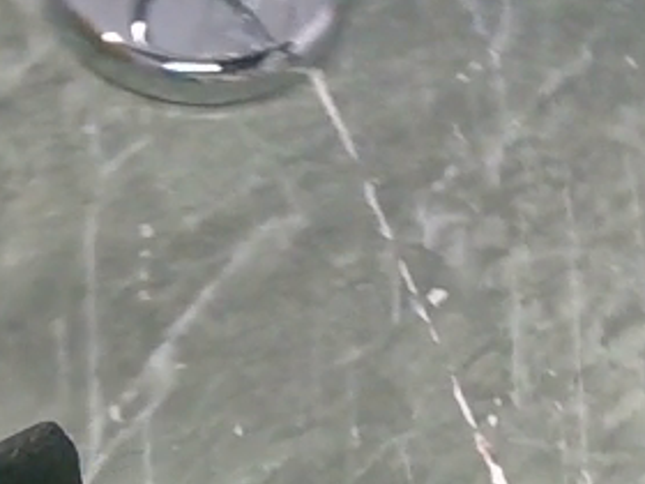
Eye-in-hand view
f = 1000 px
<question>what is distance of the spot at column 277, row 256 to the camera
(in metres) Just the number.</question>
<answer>0.44</answer>
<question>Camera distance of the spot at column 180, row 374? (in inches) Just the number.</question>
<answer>16</answer>
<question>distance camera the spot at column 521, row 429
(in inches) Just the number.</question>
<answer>16</answer>
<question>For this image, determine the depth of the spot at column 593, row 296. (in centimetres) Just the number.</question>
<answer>45</answer>
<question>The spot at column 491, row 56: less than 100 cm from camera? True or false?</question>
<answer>True</answer>
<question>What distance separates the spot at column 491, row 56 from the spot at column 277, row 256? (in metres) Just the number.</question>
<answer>0.16</answer>
